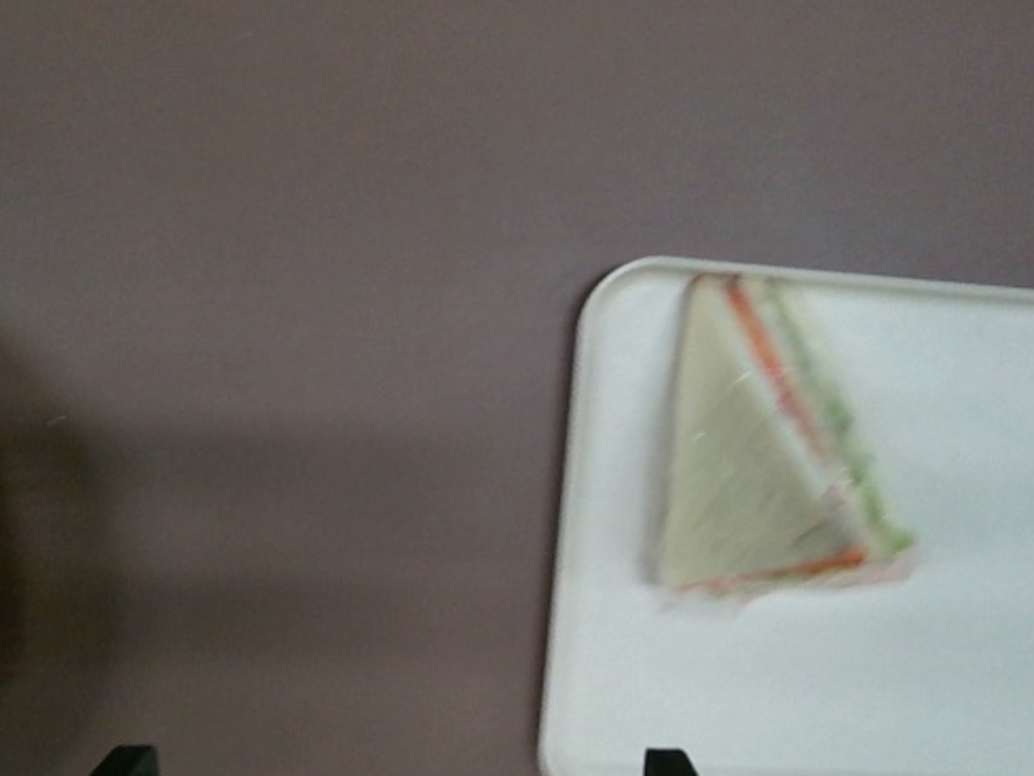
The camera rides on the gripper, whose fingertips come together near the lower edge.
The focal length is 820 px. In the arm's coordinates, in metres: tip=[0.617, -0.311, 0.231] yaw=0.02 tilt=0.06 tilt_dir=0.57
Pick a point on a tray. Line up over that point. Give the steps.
Tray: pixel (963, 690)
Spot straight below the gripper: (417, 539)
Gap right in the image ~ 0.277 m
Gap up in the image ~ -0.086 m
Image right, in the arm's axes = (cos(yaw), sin(yaw)) = (cos(0.02), sin(0.02)) = (1.000, 0.020)
Image up, in the arm's axes = (-sin(yaw), cos(yaw)) = (-0.020, 1.000)
Move = gap right * image right + gap up * image up = 0.277 * (1.000, 0.020) + (-0.086) * (-0.020, 1.000) = (0.279, -0.080) m
Target = tip + move = (0.617, -0.311) + (0.279, -0.080) = (0.896, -0.391) m
Distance to move = sqrt(0.279**2 + (-0.080)**2) = 0.290 m
Already lined up (within 0.02 m)? 0.290 >= 0.02, so no
